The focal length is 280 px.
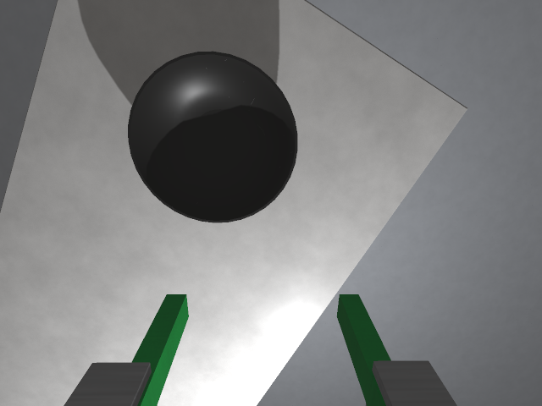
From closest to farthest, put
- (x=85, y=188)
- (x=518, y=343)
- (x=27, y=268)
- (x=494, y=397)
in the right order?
(x=85, y=188) < (x=27, y=268) < (x=518, y=343) < (x=494, y=397)

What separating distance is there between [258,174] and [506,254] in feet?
5.698

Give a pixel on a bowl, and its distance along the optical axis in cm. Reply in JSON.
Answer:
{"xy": [212, 137], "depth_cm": 37.2}

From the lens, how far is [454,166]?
1344 millimetres

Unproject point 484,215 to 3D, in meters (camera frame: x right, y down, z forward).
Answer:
(1.091, 0.063, 1.431)

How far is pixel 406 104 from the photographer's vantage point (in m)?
0.371

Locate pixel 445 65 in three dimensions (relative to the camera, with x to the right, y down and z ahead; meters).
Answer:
(0.746, -0.590, 1.202)

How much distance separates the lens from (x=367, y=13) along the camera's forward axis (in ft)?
3.710

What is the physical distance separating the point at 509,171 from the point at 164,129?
1.640 metres

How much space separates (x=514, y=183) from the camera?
1.381 meters

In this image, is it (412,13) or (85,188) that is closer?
(85,188)

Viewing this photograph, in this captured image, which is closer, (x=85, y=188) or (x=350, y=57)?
(x=350, y=57)

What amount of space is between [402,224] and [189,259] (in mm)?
1279

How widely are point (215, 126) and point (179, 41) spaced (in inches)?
4.19

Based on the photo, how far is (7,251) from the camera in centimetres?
41.7

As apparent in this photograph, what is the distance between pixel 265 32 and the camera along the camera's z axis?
0.339m

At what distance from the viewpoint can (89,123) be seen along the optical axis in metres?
0.364

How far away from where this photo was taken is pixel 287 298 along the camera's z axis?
0.460 metres
